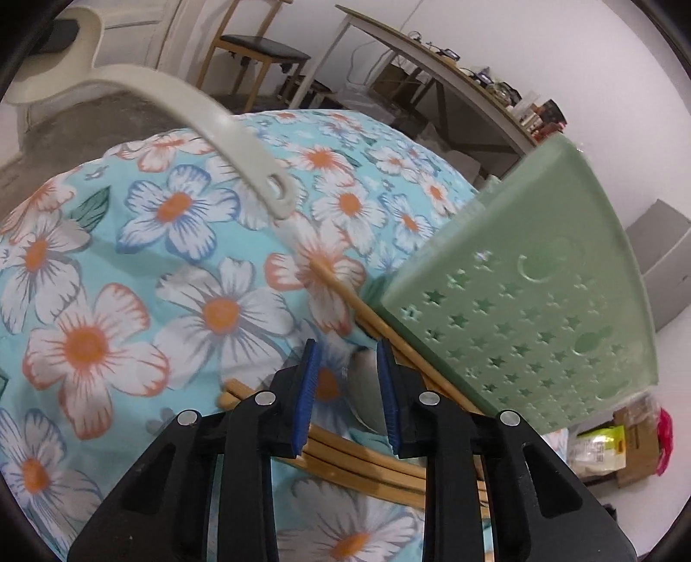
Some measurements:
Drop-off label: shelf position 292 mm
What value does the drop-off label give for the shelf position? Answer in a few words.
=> 292 mm
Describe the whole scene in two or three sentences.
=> A black gripper with blue-tipped fingers reaches over a table covered with a light blue floral cloth. Several thin wooden sticks, a spoon-like utensil and a pale green container with star-shaped holes are on the table, and a long pale curved handle extends in from the upper left. Behind it are a chair and another table cluttered with small items.
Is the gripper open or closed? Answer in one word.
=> Open
i need the depth for the metal spoon at 367,389
=> Approx. 110 millimeters.
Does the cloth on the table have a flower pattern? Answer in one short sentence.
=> Yes, the cloth is covered in flowers.
